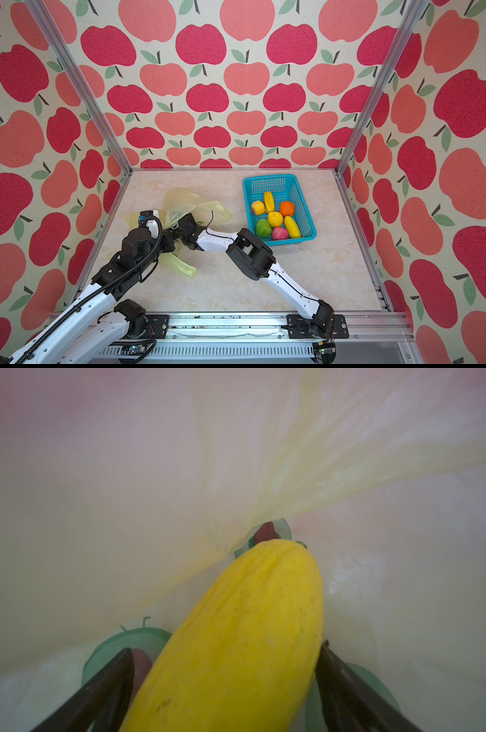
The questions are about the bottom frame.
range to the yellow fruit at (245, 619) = 7.7 cm.
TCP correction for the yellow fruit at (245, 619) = Right 0.9 cm / up 2.8 cm.
